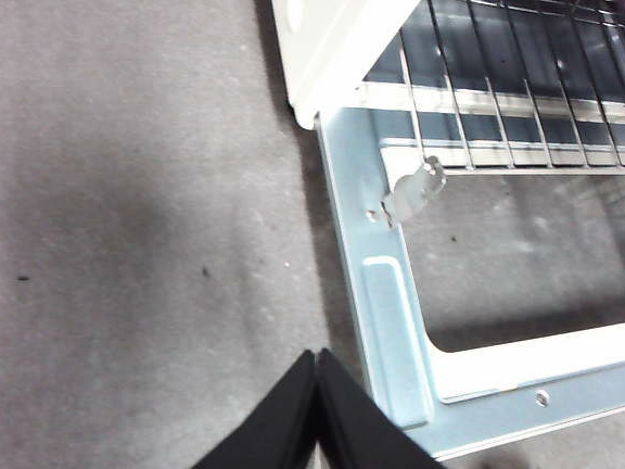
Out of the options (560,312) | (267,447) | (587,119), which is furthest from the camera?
(587,119)

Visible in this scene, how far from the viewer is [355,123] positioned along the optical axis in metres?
0.25

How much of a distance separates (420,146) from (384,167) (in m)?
0.03

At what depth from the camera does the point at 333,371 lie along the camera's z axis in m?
0.10

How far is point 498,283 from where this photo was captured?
29.2 centimetres

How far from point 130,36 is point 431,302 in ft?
0.71

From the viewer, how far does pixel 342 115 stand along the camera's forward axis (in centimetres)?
24.5

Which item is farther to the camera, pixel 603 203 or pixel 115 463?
pixel 603 203

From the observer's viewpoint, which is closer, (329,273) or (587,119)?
(329,273)

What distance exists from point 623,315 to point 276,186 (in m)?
0.24

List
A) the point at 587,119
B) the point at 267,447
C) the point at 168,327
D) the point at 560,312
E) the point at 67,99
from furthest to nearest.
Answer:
the point at 587,119, the point at 560,312, the point at 67,99, the point at 168,327, the point at 267,447

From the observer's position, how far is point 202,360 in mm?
220

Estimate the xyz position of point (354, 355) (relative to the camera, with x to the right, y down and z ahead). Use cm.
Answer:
(2.1, 6.1, 24.6)

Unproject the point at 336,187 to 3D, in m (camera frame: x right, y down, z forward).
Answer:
(0.011, -0.022, 0.228)

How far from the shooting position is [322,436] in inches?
4.29

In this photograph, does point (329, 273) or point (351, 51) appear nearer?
point (351, 51)

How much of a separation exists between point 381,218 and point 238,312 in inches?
3.17

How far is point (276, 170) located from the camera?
0.27 meters

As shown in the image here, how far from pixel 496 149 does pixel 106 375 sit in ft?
0.80

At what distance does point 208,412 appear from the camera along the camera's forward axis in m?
0.21

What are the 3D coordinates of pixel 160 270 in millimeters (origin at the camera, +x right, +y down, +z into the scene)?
(-70, 17, 227)

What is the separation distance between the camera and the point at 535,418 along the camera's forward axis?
0.718ft
